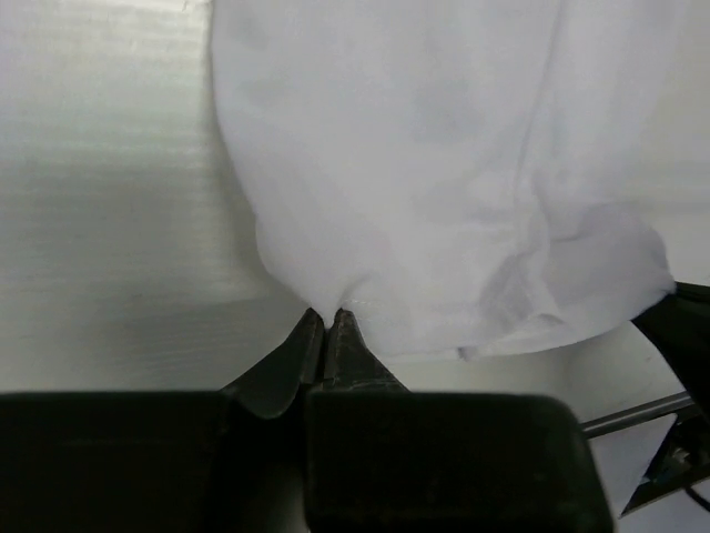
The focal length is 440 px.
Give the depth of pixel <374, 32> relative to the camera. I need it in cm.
That's 15.3 cm.

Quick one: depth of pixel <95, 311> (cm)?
15.2 cm or so.

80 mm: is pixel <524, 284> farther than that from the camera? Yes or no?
Yes.

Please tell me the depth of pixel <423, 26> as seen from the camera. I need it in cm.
Roughly 15.9 cm from the viewpoint.

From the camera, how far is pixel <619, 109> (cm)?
About 21.3 cm from the camera.

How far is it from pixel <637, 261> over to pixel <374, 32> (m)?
approx 0.155 m

